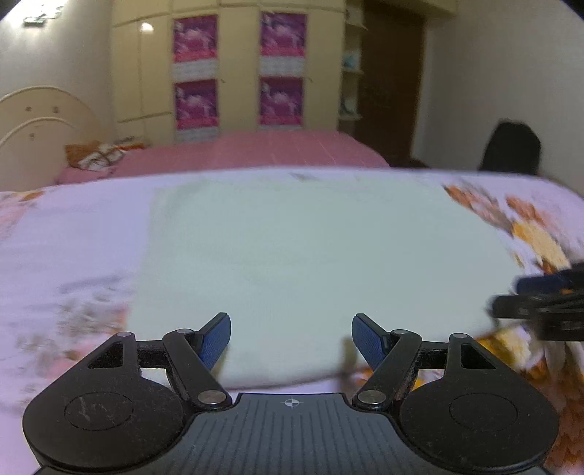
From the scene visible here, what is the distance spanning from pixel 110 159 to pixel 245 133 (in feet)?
3.013

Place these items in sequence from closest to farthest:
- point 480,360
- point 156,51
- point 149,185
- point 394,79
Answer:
point 480,360
point 149,185
point 156,51
point 394,79

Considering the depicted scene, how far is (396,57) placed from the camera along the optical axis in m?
2.144

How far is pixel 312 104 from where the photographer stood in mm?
2082

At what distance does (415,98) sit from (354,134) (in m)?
0.859

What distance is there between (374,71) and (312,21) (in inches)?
36.60

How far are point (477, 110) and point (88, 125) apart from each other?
3.153 m

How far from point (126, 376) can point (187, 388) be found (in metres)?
0.019

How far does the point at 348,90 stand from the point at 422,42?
1105mm

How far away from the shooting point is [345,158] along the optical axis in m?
1.216

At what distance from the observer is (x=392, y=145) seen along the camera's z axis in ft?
9.106

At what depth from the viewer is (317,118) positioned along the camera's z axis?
2166 mm

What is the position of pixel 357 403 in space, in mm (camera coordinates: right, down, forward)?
(17, 38, 60)

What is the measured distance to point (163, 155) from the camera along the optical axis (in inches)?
53.29

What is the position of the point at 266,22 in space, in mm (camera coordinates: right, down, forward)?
(-195, -1868, 1587)

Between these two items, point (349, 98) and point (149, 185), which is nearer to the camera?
point (149, 185)

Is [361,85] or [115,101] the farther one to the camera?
[361,85]

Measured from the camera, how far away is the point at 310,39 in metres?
1.723

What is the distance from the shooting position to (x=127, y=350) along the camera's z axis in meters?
0.076

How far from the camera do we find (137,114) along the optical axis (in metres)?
1.877

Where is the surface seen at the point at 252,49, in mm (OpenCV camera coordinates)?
(-314, -1660, 1722)

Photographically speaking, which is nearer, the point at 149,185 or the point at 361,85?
the point at 149,185

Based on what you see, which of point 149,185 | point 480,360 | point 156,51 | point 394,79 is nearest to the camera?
point 480,360
